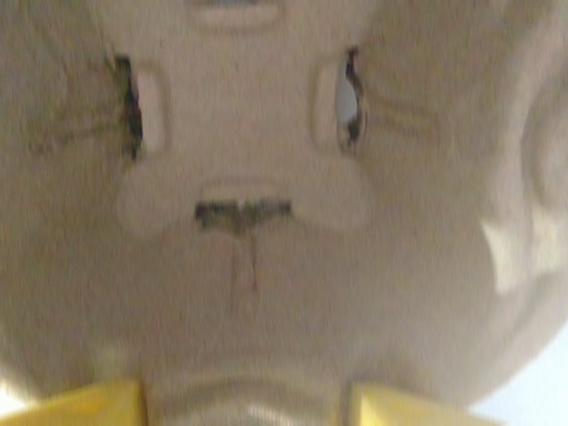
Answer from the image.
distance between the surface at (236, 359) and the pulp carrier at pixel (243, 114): 5 centimeters
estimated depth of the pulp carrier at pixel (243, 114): 10 centimeters
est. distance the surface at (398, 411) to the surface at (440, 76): 5 centimeters
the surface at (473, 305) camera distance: 8 centimeters
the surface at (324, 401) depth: 8 centimeters
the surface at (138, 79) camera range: 10 centimeters
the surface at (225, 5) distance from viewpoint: 9 centimeters
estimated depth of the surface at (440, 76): 8 centimeters
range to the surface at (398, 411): 8 centimeters
